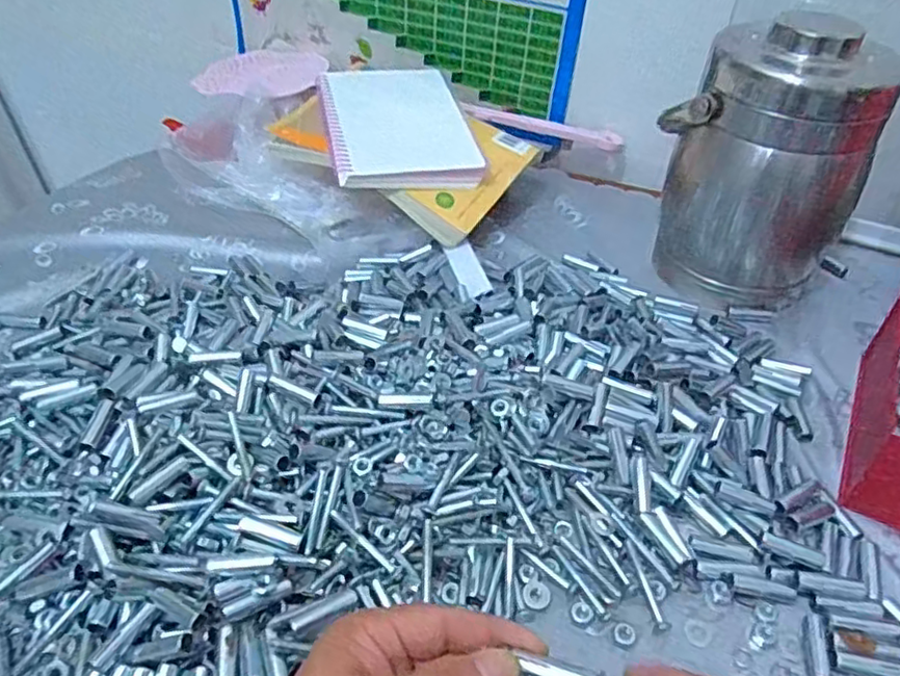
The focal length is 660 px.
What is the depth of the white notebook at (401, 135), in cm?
72.1
